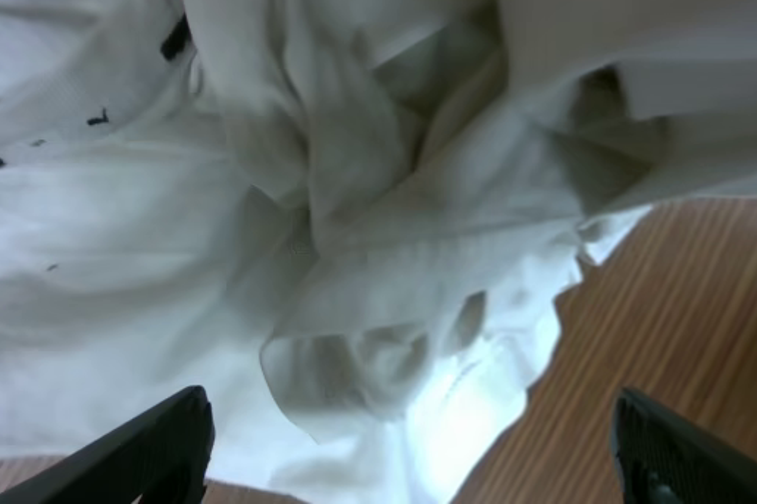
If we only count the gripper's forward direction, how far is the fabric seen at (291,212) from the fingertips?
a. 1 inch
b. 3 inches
b.
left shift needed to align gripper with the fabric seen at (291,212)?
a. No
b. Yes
b.
